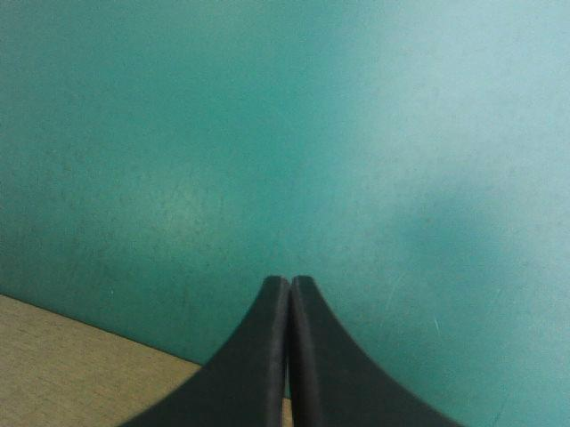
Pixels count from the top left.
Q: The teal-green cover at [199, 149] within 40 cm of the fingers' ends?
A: yes
